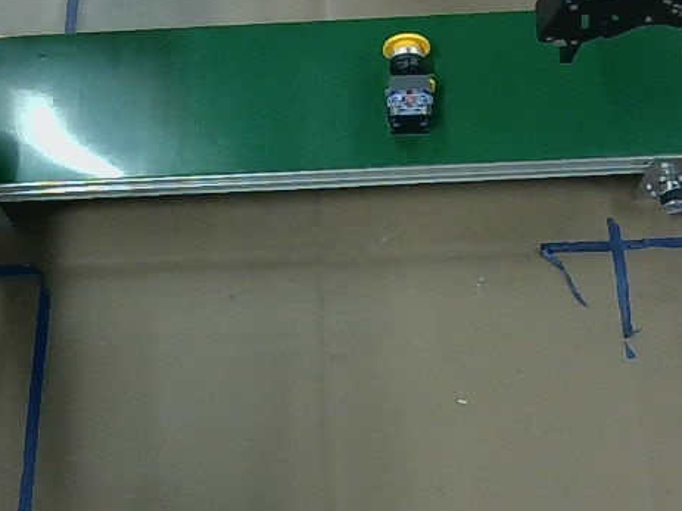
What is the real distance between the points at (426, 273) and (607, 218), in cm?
16.4
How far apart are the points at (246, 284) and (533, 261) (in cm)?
24.5
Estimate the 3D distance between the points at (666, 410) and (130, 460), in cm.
42.8
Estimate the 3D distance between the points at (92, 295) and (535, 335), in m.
0.376
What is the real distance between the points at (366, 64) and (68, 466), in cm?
41.7
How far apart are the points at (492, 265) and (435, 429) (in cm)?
15.1
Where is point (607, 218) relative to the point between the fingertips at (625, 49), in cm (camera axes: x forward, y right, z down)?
13.8, 2.8, 11.5
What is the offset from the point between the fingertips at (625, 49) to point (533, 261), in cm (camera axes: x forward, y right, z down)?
12.9, -3.7, 15.2
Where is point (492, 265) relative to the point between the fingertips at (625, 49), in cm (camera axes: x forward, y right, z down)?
12.6, -7.3, 15.6
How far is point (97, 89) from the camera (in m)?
0.891
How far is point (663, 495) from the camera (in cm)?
78.7
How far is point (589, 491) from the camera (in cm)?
79.0
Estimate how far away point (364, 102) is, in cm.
86.9
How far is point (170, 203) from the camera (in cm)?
91.3
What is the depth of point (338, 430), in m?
0.824
